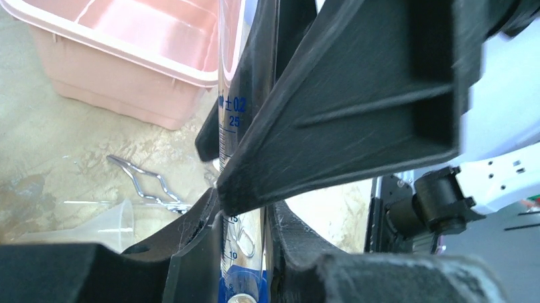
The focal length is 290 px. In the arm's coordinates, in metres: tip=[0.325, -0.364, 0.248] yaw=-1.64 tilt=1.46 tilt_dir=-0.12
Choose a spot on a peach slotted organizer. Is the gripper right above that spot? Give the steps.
Peach slotted organizer: at (148, 79)
Where the gripper would land: (245, 193)
Gap right in the picture ≈ -0.073 m
Gap up in the picture ≈ 0.169 m
Picture right, in the arm's axes = (cos(yaw), sin(yaw)) = (cos(-1.64), sin(-1.64)) = (-0.069, -0.998)
Picture up, in the arm's axes = (-sin(yaw), cos(yaw)) = (0.998, -0.069)
Move = gap right × picture right + gap up × picture up = -0.073 × (-0.069, -0.998) + 0.169 × (0.998, -0.069) = (0.174, 0.061) m
Goal = tip + move = (0.325, -0.364) + (0.174, 0.061) = (0.499, -0.303) m
Distance to move = √(0.174² + 0.061²) = 0.184 m
Lined up (within 0.02 m)? 0.184 ≥ 0.02, so no
